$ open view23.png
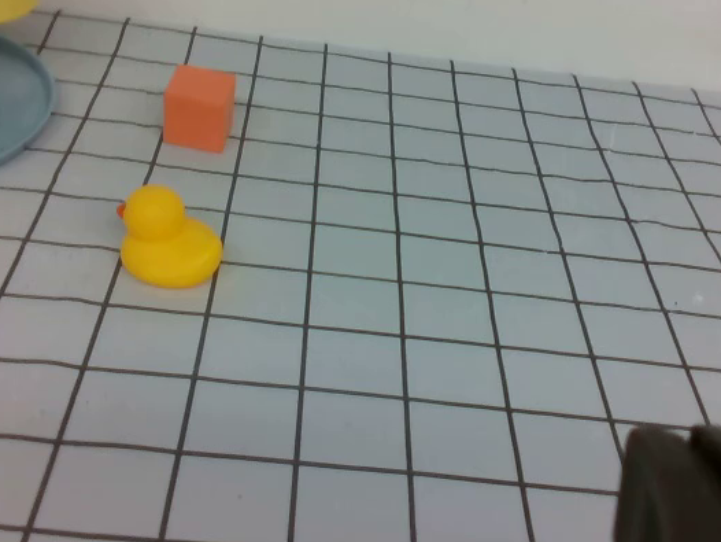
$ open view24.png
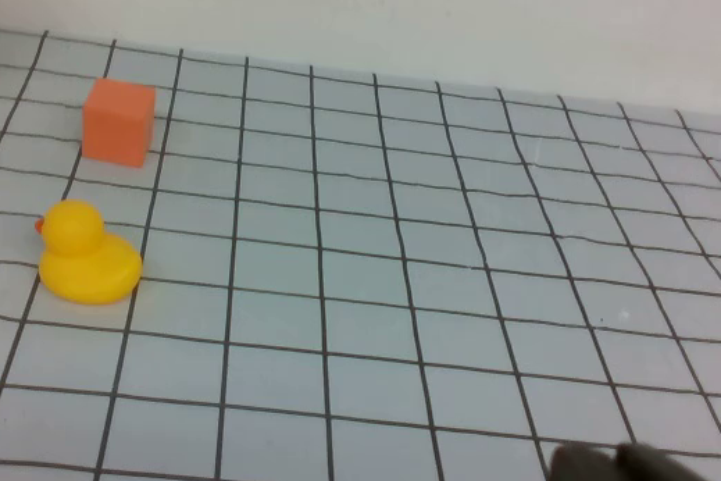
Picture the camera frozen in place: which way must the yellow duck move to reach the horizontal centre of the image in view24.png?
right
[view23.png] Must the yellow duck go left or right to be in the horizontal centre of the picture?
right
